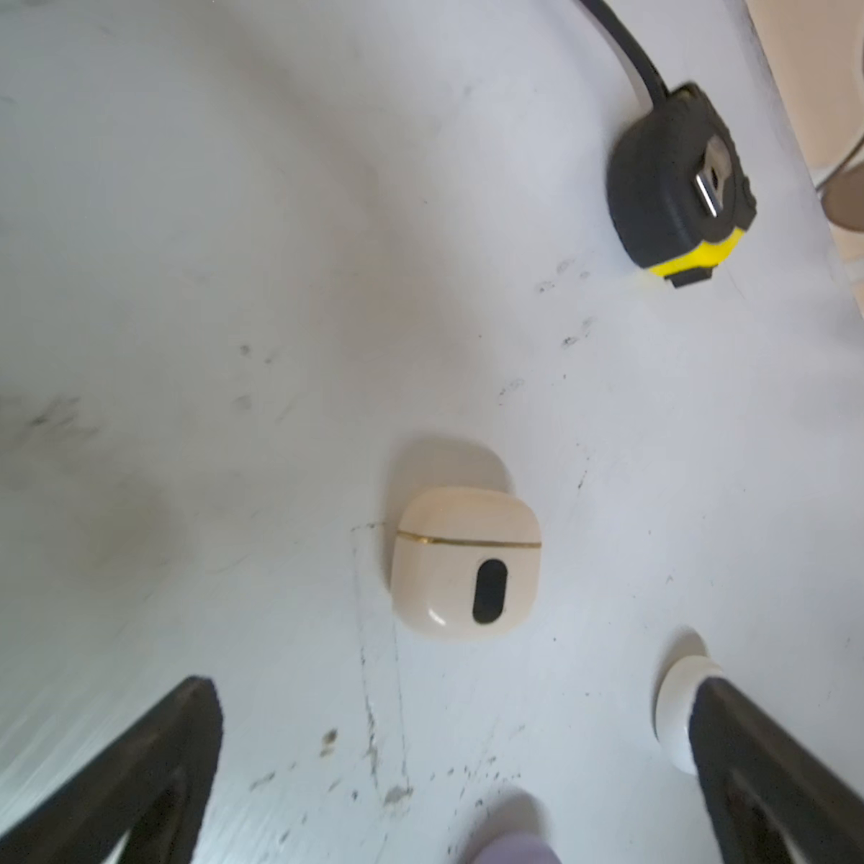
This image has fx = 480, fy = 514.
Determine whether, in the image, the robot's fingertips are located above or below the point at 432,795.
above
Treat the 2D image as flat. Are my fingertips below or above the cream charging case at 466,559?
below
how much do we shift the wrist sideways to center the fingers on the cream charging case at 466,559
0.3 centimeters to the right
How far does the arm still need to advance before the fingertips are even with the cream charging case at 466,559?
approximately 5.2 centimeters
